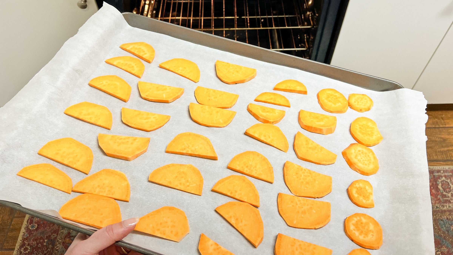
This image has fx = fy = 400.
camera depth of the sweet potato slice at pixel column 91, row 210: 0.41 m
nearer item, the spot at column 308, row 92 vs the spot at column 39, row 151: the spot at column 39, row 151
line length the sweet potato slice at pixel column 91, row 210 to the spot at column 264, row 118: 0.23 m
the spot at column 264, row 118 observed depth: 0.49 m
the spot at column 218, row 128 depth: 0.49 m
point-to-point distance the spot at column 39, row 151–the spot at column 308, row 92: 0.34 m
